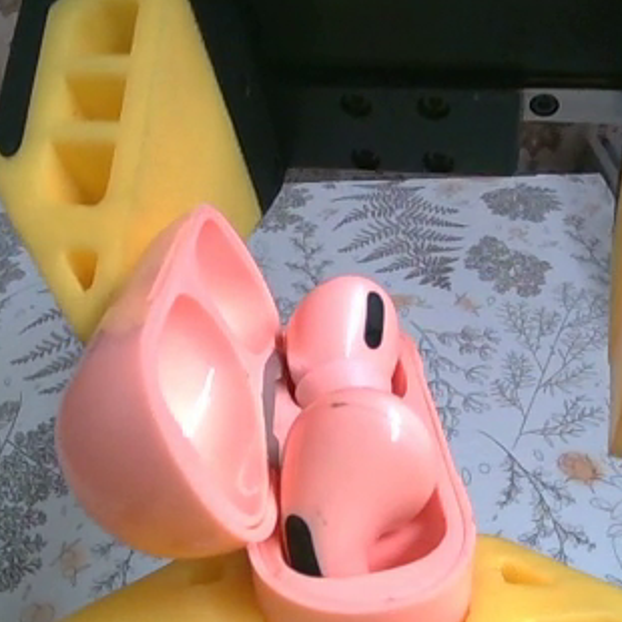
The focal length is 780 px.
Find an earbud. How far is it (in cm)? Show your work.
Location: (358, 458)
Edge pixels: (281, 482), (436, 482)
Size in the image = 436 - 281 = 155 px
Actual size: about 1.5 cm
Depth = focal length * actual size / size in the image = 780 * 1.5 / 155 = 7.5 cm
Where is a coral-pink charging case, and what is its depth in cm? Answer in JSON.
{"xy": [167, 422], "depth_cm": 6.1}
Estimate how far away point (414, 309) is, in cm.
51.3
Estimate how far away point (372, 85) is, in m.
0.153
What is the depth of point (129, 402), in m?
0.061
